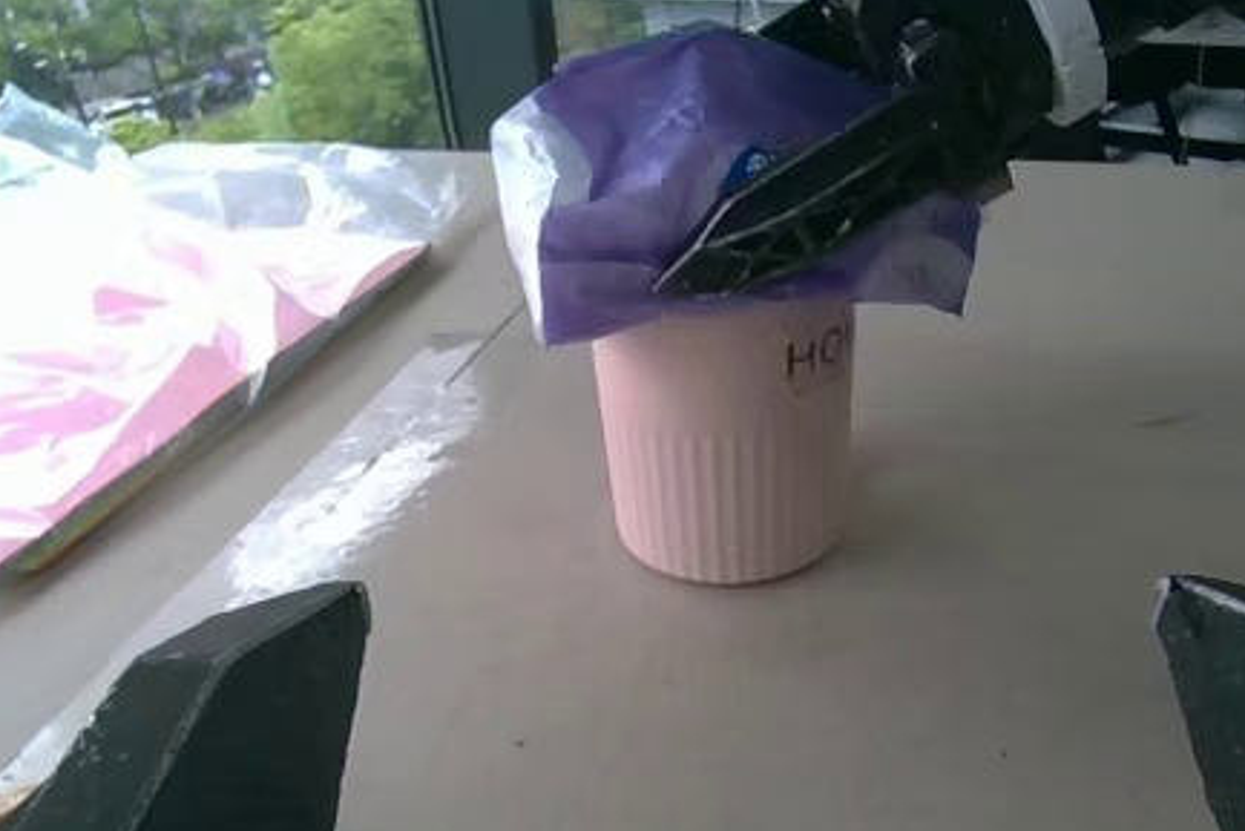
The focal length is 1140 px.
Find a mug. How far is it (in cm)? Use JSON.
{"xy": [728, 447], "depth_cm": 31.6}
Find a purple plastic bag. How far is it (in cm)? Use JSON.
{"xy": [723, 173], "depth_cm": 26.1}
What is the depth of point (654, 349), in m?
0.296
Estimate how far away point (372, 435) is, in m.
0.444
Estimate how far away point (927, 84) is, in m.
0.252
